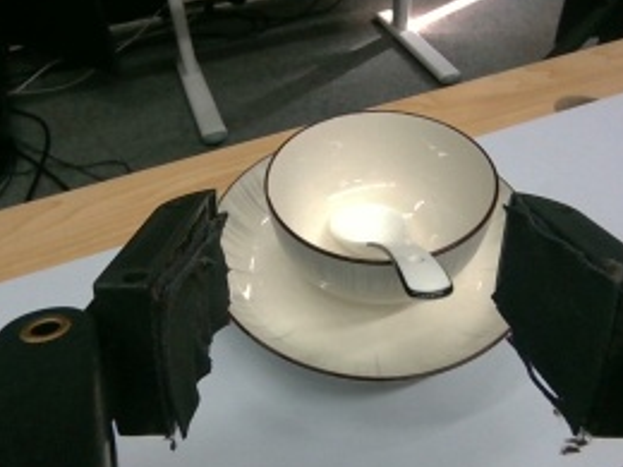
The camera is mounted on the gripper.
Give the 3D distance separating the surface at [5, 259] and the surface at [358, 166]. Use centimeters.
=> about 25.0 centimeters
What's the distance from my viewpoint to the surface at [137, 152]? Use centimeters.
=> about 146.8 centimeters
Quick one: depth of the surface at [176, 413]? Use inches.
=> about 3.0 inches
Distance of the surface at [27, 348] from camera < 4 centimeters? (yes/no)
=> no
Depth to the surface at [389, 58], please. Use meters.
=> about 1.743 meters
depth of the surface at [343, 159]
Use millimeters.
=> about 300 millimeters
